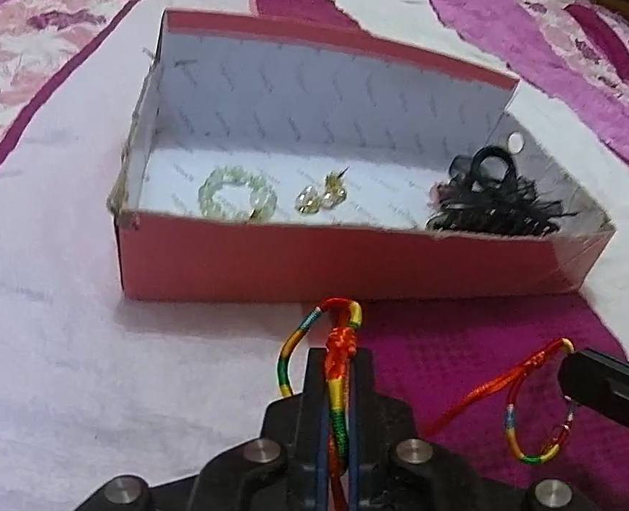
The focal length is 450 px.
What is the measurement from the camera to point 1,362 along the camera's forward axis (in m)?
0.14

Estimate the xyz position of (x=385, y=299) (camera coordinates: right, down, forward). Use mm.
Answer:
(34, 21, 210)

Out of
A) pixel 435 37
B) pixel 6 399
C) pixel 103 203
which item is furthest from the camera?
pixel 435 37

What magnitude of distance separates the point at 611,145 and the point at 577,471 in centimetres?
53.1

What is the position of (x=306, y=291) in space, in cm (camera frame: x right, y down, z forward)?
(-0.3, 1.6, 19.4)

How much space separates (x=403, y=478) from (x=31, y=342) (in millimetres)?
151

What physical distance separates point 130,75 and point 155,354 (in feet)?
0.96

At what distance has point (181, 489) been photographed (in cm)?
7.2

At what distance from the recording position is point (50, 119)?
0.27 m

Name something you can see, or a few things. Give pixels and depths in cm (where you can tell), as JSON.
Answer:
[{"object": "pale green bead bracelet", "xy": [237, 191]}, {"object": "pink box", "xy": [346, 264], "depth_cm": 18.4}, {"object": "black hair clip", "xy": [490, 198], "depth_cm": 23.8}]

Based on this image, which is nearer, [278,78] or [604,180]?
[278,78]

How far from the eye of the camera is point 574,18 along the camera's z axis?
1263 millimetres

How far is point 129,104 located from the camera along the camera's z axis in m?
0.31

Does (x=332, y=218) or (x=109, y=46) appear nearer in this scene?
(x=332, y=218)

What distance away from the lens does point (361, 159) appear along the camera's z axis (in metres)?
0.32

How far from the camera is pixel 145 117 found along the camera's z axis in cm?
22.3

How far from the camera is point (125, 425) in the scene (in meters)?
0.14
